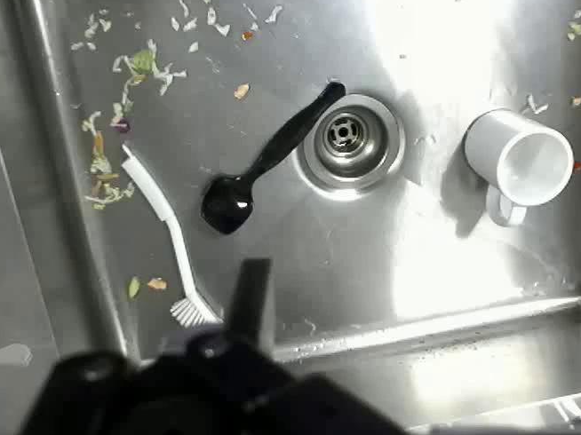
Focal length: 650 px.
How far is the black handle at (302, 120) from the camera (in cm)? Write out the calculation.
Actual size ~ 15.1 cm
Edges: (246, 180), (339, 83)
Apparent size = sqrt((339 - 246)**2 + (180 - 83)**2) = 134 px
Depth = focal length * actual size / apparent size = 650 * 15.1 / 134 = 73.2 cm
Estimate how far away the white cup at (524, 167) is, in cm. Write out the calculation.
Actual size ~ 11.8 cm
Edges: (502, 109), (538, 205)
Apparent size = sqrt((538 - 502)**2 + (205 - 109)**2) = 103 px
Depth = focal length * actual size / apparent size = 650 * 11.8 / 103 = 74.5 cm
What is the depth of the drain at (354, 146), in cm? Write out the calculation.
Actual size ~ 11.9 cm
Edges: (317, 184), (389, 111)
Apparent size = sqrt((389 - 317)**2 + (184 - 111)**2) = 103 px
Depth = focal length * actual size / apparent size = 650 * 11.9 / 103 = 75.1 cm
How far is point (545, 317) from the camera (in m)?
0.848
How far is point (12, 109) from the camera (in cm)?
57.9
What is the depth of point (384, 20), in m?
0.706
